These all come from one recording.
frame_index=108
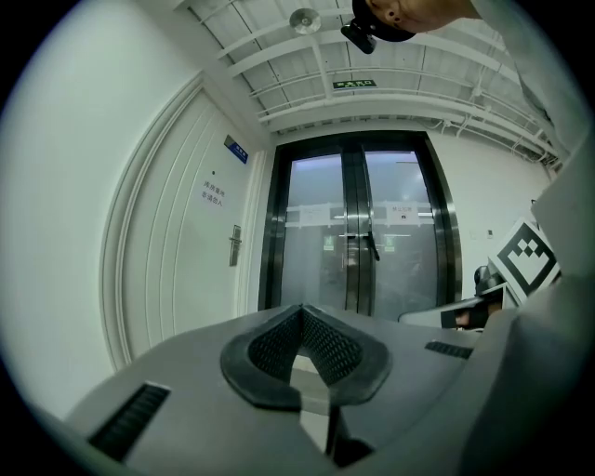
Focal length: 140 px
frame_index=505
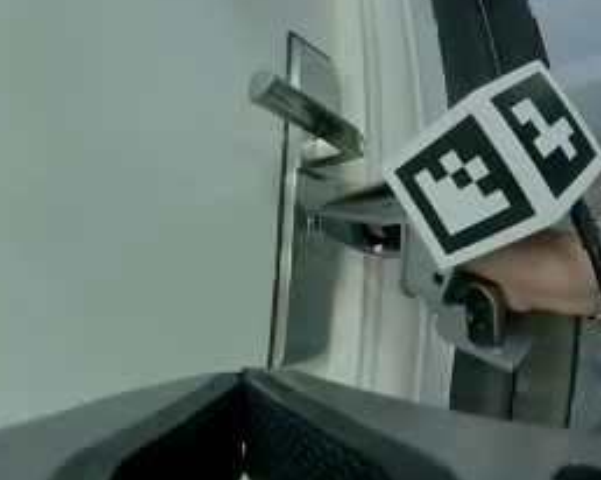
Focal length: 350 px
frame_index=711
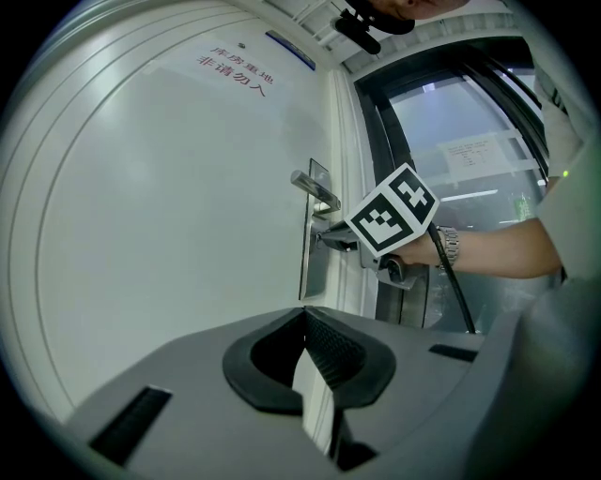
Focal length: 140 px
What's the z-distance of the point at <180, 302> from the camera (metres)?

0.14 m

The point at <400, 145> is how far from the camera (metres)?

0.61 m

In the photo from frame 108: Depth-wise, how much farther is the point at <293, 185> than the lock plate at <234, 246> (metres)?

0.51 m

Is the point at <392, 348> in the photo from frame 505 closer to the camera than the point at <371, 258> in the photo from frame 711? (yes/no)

No

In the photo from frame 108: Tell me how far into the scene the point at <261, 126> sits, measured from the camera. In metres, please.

1.34 m

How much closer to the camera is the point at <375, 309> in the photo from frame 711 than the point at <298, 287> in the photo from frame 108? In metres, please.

0.88 m

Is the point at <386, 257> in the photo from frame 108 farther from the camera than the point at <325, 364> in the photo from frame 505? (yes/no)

Yes

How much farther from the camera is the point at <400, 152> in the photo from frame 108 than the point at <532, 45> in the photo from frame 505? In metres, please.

0.63 m

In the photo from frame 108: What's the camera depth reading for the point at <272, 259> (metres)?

1.48 m

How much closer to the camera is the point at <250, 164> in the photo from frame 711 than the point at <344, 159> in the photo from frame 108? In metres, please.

1.21 m

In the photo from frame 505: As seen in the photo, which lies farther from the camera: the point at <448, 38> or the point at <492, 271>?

The point at <448, 38>

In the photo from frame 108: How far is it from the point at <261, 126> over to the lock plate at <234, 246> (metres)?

1.37 m

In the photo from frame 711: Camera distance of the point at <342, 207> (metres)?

0.34 m

